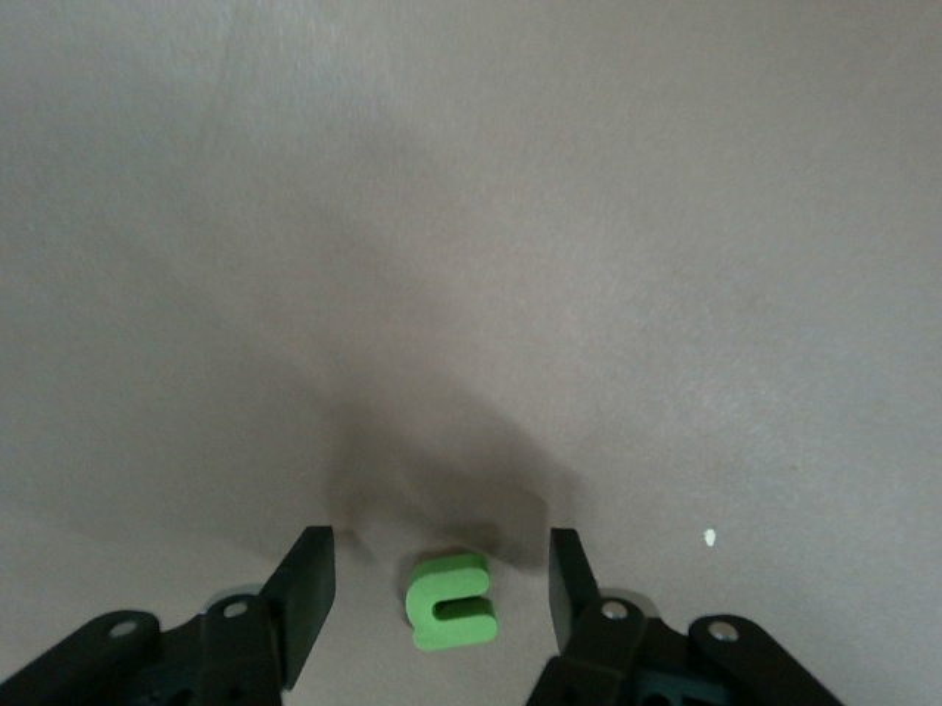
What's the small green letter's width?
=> 2.1 cm
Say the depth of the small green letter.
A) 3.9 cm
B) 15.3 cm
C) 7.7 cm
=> B)
